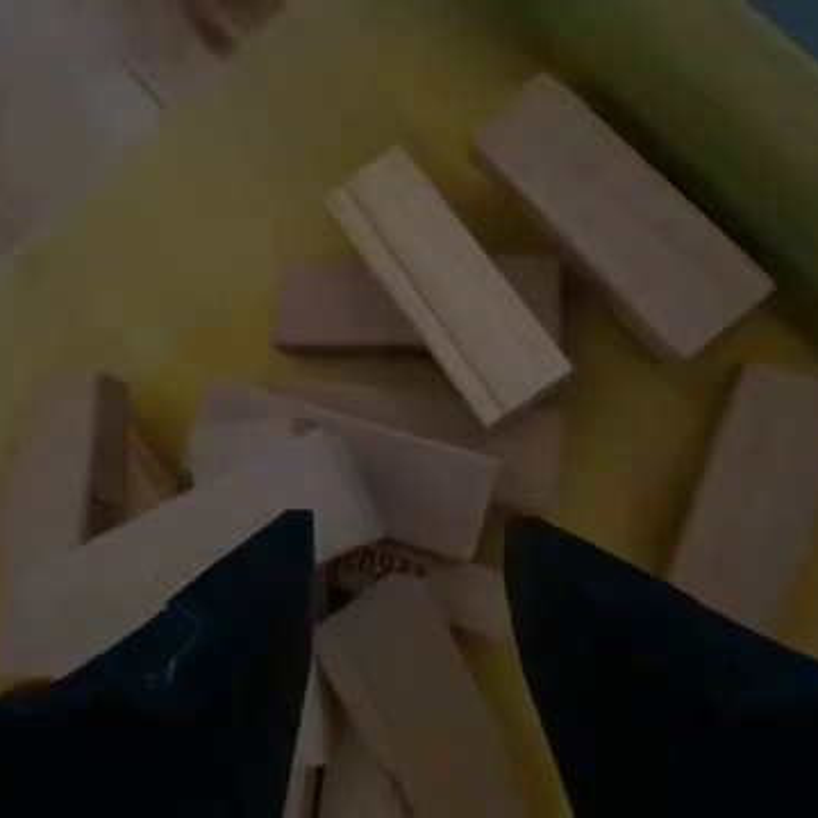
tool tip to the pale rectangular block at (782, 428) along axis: 5.7 cm
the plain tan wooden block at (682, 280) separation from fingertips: 9.8 cm
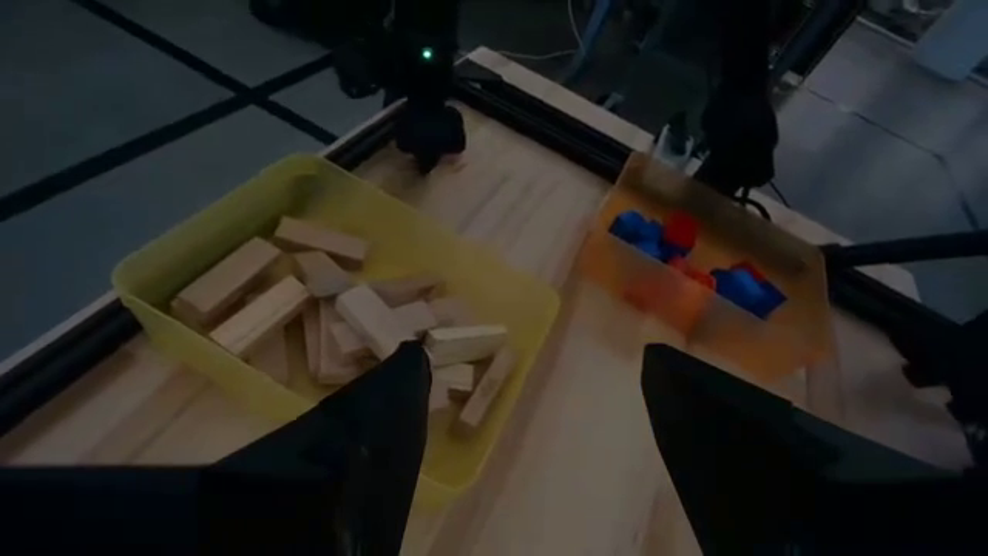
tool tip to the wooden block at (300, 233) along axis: 31.8 cm
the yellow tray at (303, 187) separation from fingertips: 38.2 cm
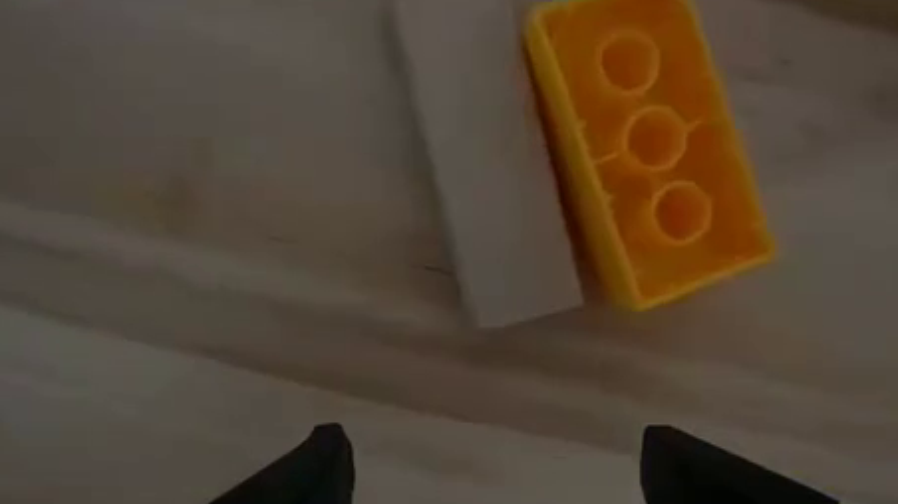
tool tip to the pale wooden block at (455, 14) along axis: 6.6 cm
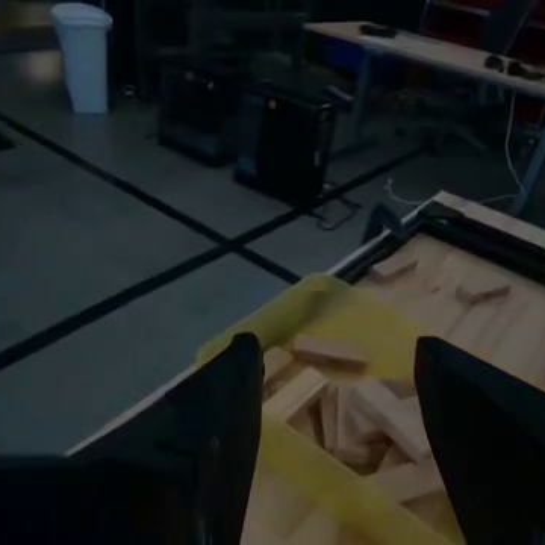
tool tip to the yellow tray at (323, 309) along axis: 38.8 cm
